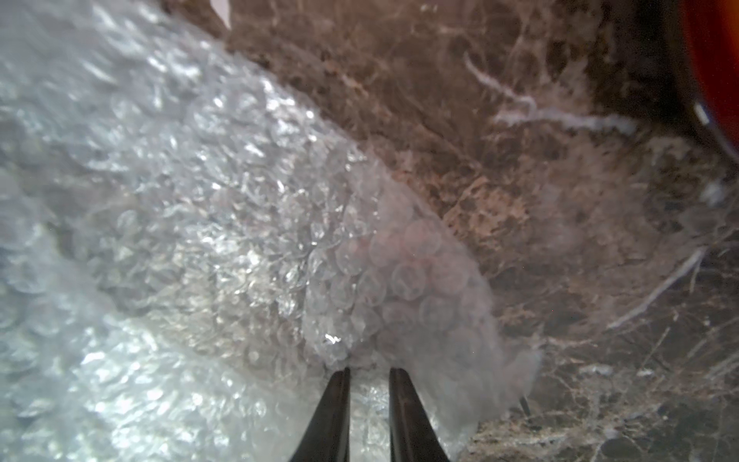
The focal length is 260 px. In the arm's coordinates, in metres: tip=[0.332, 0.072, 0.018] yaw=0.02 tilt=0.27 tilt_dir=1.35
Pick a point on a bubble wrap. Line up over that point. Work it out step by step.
Bubble wrap: at (224, 258)
Spot straight below the gripper: (366, 376)
Offset right in the image ≈ -0.048 m
Offset up in the image ≈ 0.045 m
Image right, in the arm's axes = (cos(yaw), sin(yaw)) = (cos(0.02), sin(0.02)) = (1.000, 0.020)
Image up, in the arm's axes = (-sin(yaw), cos(yaw)) = (-0.020, 1.000)
Move = offset right * image right + offset up * image up = -0.048 * (1.000, 0.020) + 0.045 * (-0.020, 1.000) = (-0.049, 0.044) m
New position = tip + move = (0.332, 0.072) + (-0.049, 0.044) = (0.283, 0.116) m
Distance to move = sqrt((-0.049)^2 + 0.044^2) = 0.066 m
Lined up before the move (within 0.02 m)? 0.066 >= 0.02, so no
